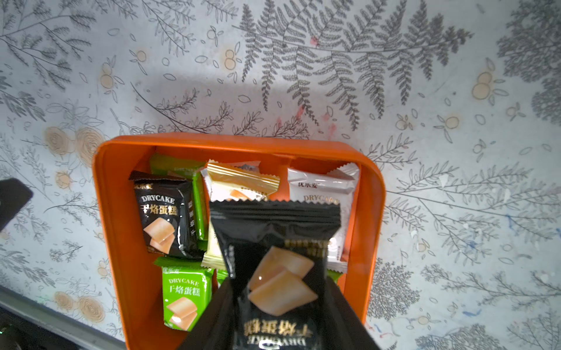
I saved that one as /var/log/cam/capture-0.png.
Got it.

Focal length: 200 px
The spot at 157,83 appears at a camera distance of 167 mm.
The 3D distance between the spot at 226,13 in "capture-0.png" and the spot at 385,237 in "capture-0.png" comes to 210 mm.
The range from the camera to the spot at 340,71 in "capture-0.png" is 144 mm.
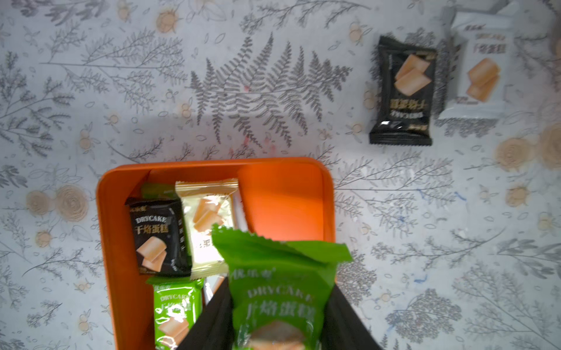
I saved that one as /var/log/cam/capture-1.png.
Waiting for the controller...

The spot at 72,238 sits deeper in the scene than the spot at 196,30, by 30 mm.
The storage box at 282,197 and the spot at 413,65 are 158 mm apart.
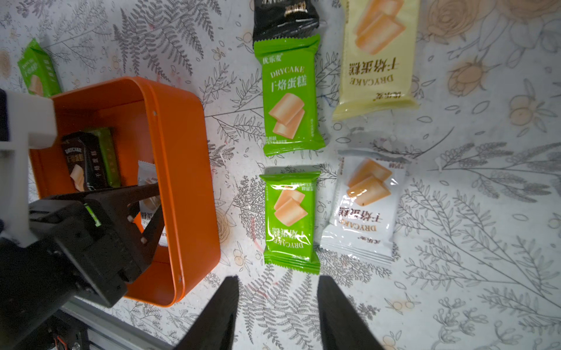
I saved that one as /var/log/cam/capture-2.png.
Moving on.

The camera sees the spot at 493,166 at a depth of 129 mm.
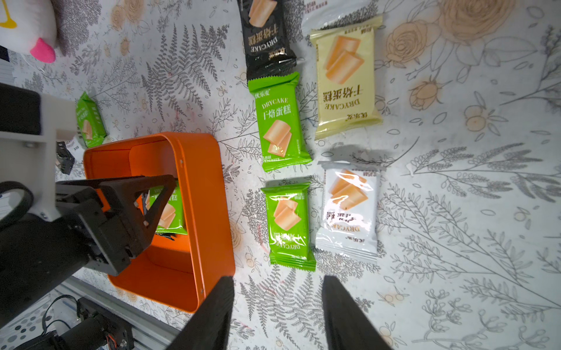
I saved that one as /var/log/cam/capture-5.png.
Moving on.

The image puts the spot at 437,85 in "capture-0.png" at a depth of 137 mm.
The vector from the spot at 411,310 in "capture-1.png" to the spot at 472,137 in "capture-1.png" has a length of 171 mm.
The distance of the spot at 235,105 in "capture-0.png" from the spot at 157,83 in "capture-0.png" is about 70 mm.
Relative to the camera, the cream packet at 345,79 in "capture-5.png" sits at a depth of 155 mm.
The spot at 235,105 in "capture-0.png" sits 162 mm from the camera.
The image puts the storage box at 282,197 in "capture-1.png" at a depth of 198 mm.
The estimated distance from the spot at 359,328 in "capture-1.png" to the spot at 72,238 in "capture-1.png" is 301 mm.
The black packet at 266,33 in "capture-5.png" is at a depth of 174 mm.
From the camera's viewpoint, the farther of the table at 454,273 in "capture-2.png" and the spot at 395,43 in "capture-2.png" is the table at 454,273 in "capture-2.png".
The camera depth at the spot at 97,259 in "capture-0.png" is 228 mm.
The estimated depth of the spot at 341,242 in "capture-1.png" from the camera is 201 mm.
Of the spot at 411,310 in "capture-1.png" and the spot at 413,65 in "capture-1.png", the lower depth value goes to the spot at 413,65 in "capture-1.png".
